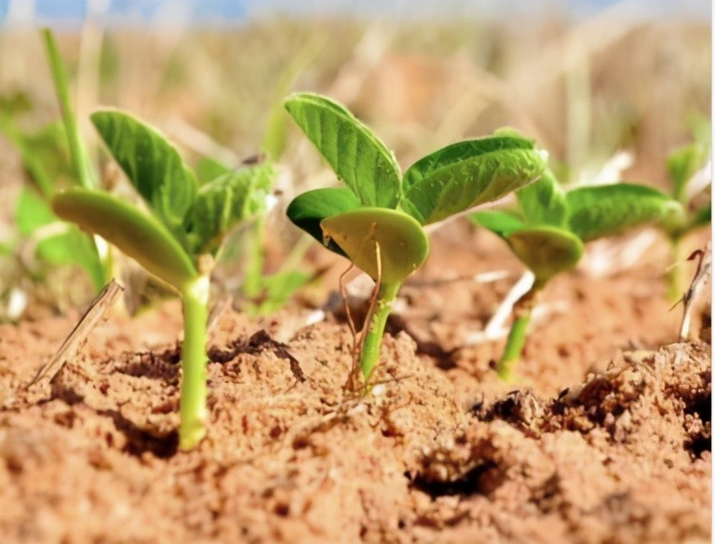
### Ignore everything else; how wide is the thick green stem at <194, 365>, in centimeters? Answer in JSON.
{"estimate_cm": 0.3}

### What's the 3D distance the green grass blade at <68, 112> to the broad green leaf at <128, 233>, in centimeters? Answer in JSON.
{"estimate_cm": 9.3}

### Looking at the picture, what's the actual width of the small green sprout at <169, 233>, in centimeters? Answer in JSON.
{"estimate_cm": 2.9}

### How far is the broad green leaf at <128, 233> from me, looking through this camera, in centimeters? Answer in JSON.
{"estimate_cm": 16.0}

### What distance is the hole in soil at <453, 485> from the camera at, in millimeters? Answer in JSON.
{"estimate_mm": 175}

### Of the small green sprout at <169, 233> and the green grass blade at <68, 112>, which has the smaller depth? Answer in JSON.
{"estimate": "small green sprout"}

